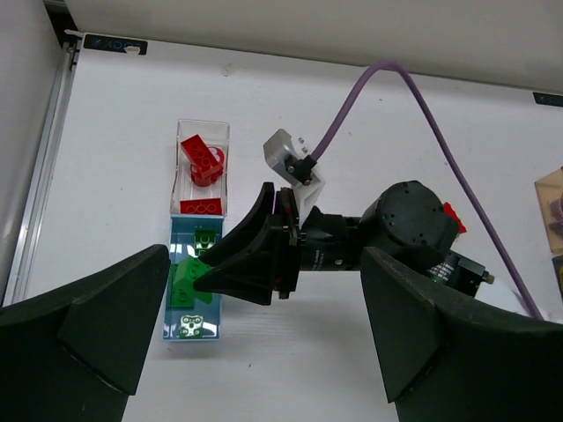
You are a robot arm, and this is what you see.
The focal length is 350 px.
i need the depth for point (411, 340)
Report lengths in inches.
3.7 inches

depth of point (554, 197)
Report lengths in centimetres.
71.7 centimetres

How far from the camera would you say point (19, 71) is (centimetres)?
51.7 centimetres

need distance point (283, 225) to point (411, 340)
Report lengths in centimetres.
22.3 centimetres

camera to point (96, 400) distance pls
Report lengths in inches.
3.6 inches

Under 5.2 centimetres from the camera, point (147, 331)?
no

